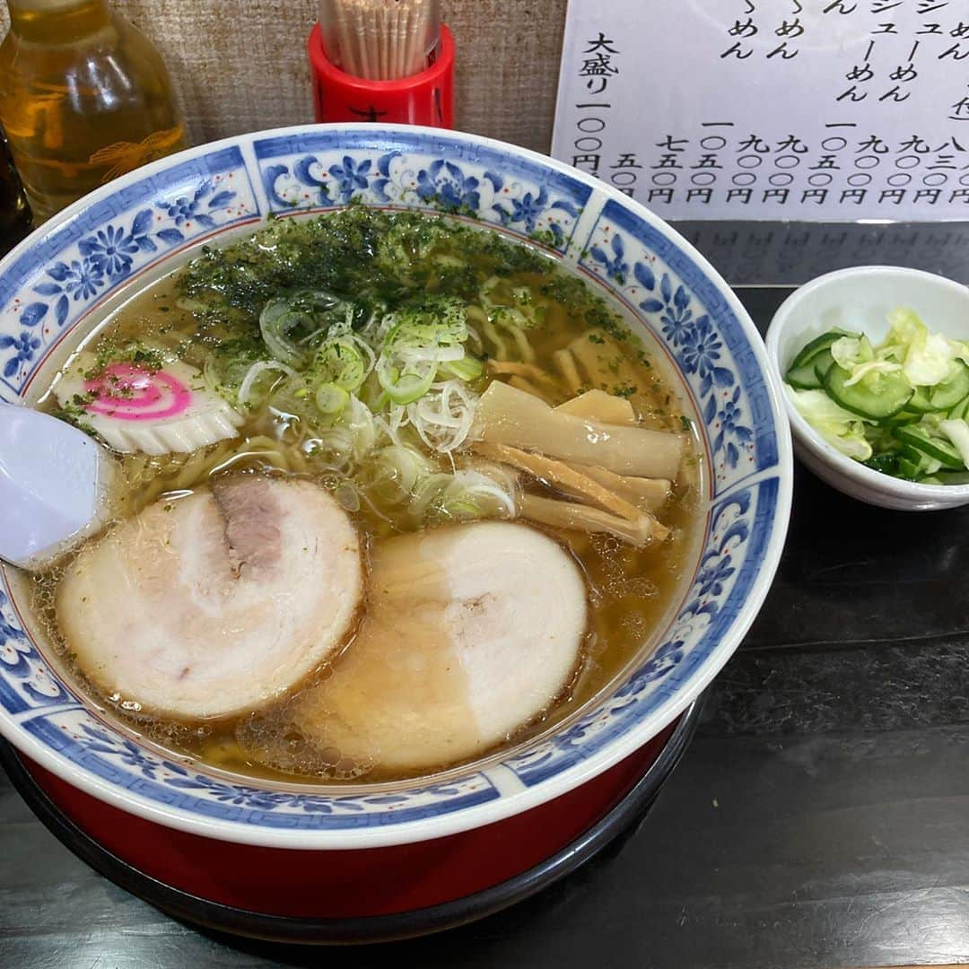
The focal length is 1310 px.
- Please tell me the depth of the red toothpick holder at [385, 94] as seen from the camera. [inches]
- 15.6 inches.
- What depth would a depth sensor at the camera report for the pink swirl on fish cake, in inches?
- 15.1 inches.
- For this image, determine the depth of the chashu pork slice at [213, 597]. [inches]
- 14.0 inches.
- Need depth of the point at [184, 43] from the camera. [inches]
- 16.8 inches.
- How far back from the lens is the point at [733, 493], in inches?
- 13.5 inches.
